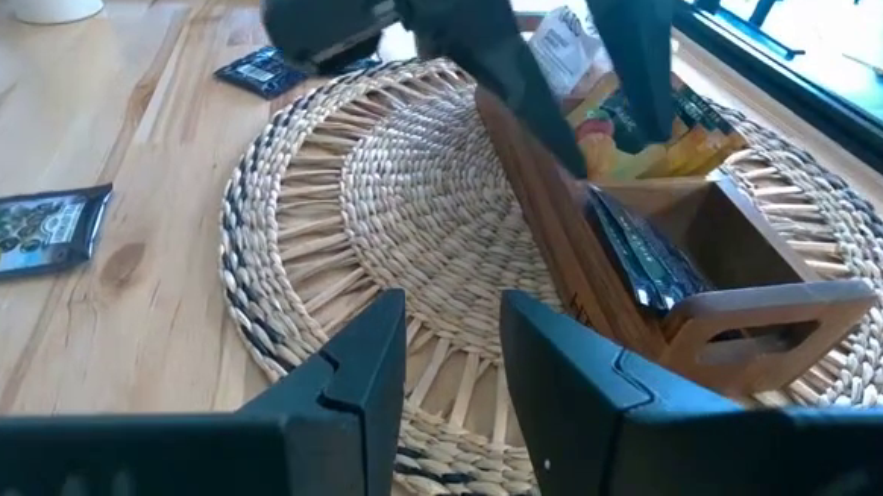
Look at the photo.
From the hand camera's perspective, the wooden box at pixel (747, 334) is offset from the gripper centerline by 42 mm down.
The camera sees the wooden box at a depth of 174 mm.
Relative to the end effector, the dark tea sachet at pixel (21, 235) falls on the left.
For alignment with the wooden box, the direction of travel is right.
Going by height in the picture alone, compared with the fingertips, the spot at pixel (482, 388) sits lower.
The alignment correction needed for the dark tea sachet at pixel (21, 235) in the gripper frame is 213 mm left and 38 mm down.
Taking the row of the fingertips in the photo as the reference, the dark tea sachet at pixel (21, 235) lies above it.
